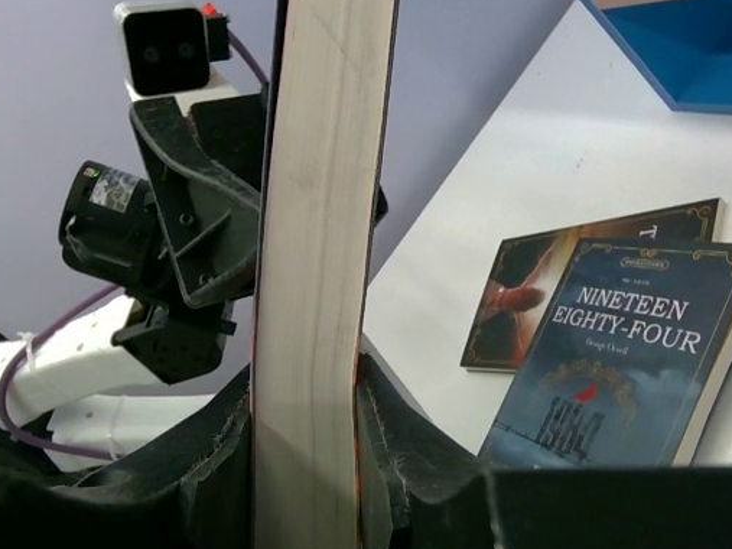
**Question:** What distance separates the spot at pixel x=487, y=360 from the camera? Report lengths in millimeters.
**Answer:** roughly 516 mm

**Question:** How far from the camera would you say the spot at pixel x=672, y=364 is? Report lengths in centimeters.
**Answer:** roughly 35.7 cm

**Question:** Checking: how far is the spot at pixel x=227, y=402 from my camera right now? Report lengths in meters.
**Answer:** roughly 0.106 m

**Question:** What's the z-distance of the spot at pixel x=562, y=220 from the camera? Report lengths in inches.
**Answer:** roughly 21.5 in

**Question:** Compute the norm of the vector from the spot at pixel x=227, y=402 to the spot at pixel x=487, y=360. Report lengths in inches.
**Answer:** roughly 17.1 in

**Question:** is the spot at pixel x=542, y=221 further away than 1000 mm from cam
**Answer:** no

